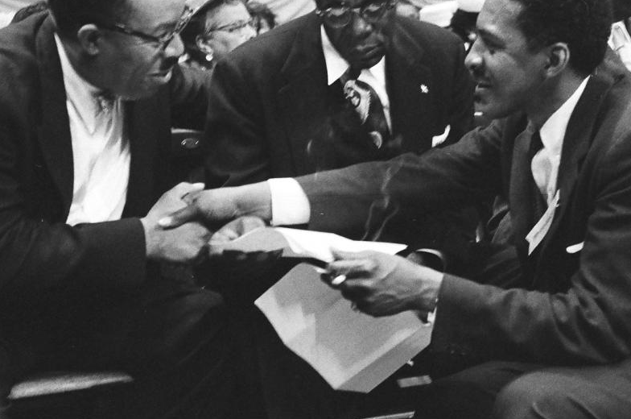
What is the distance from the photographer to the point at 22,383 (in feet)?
8.41

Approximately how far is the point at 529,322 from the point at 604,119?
457 millimetres

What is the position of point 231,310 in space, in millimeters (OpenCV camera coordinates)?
(-204, 245, 2761)

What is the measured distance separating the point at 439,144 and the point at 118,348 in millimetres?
1052

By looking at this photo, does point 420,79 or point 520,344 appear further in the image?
point 420,79

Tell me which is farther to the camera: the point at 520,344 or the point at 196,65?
the point at 196,65

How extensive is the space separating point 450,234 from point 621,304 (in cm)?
78

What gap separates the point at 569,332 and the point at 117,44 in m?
1.19

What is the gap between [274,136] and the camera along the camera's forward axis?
2.92m

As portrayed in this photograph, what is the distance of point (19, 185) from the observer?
2.54m

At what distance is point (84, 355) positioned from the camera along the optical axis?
8.75 ft

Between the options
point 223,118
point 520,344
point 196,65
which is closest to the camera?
point 520,344

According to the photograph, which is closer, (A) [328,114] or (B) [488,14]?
(B) [488,14]

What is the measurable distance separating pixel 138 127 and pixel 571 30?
1070 millimetres

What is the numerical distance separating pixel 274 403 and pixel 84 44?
3.08ft

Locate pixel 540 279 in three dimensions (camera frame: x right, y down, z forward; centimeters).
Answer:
(48, 15, 242)

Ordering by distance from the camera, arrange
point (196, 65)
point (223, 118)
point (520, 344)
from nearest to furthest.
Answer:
point (520, 344), point (223, 118), point (196, 65)

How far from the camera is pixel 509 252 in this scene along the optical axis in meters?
2.85

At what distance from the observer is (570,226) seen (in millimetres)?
2332

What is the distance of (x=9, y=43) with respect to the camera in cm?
261

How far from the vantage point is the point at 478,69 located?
8.04 ft

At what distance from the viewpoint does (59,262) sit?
97.0 inches

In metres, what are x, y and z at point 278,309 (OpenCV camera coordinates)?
(-0.08, 0.21, 2.40)
